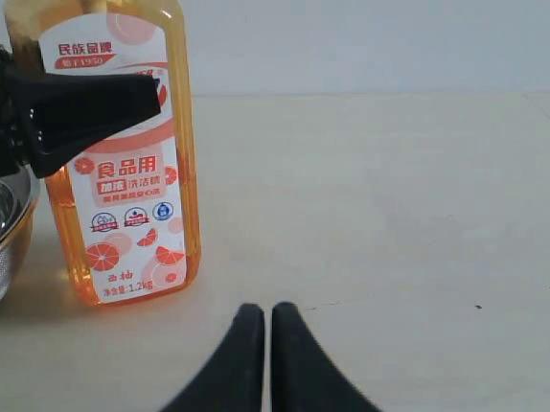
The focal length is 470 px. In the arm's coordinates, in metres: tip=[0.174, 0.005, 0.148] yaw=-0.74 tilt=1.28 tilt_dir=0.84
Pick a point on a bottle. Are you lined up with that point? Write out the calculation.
Bottle: at (125, 203)
Going straight down, the gripper lands: below the image
Offset right in the image ≈ -0.092 m
Offset up in the image ≈ 0.157 m
Image right, in the arm's axes = (cos(yaw), sin(yaw)) = (cos(-0.74), sin(-0.74)) = (0.738, -0.674)
Image up, in the arm's axes = (-sin(yaw), cos(yaw)) = (0.674, 0.738)
Move = offset right × image right + offset up × image up = -0.092 × (0.738, -0.674) + 0.157 × (0.674, 0.738) = (0.038, 0.178) m
New position = tip + move = (0.174, 0.005) + (0.038, 0.178) = (0.212, 0.183) m
Distance to move = √(0.038² + 0.178²) = 0.182 m
Lined up (within 0.02 m)? 0.182 ≥ 0.02, so no
